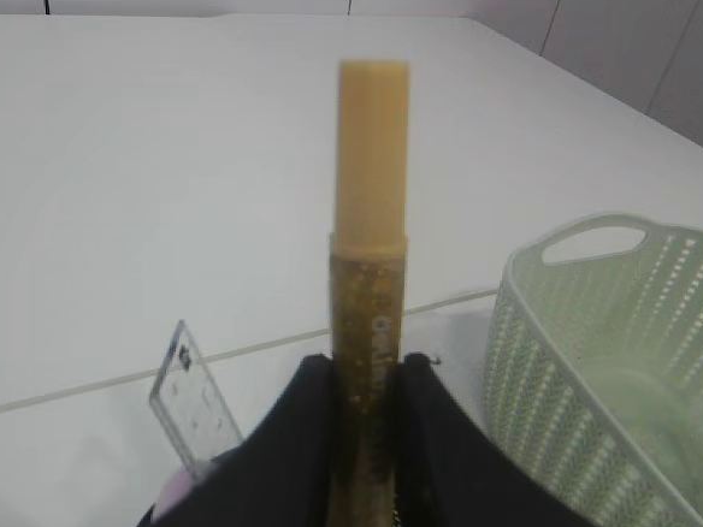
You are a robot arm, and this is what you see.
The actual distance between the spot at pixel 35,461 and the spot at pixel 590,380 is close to 27.7 cm.
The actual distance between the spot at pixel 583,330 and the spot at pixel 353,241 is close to 25.8 cm.
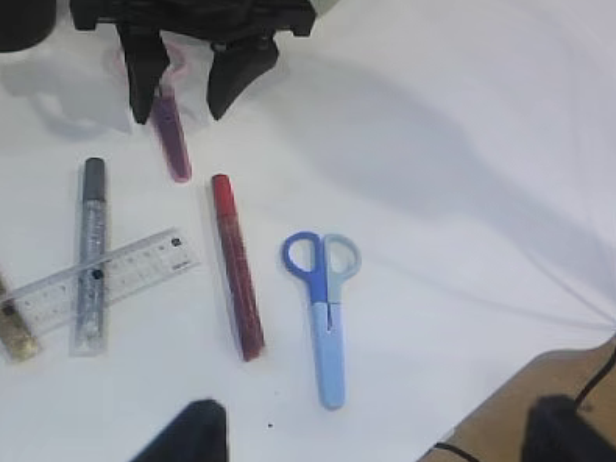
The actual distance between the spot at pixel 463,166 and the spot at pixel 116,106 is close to 26.0 cm.
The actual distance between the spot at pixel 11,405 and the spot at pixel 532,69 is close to 51.1 cm.
